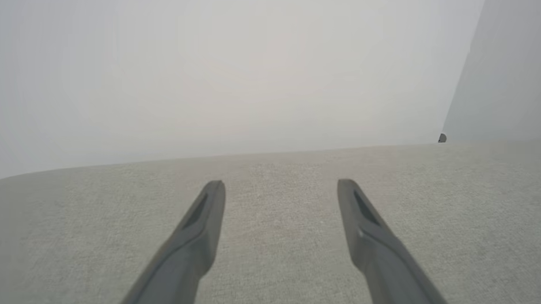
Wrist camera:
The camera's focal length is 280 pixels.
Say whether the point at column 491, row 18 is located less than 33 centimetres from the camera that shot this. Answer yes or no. no
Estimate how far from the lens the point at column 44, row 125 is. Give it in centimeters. about 52.7 centimetres
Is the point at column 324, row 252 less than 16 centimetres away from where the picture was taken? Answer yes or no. no
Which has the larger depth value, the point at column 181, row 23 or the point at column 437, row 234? the point at column 181, row 23
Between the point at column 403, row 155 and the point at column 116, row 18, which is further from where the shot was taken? the point at column 116, row 18
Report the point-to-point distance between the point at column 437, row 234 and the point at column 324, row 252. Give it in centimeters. about 10.7 centimetres
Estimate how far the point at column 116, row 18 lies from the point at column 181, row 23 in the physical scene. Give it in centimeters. about 10.3 centimetres
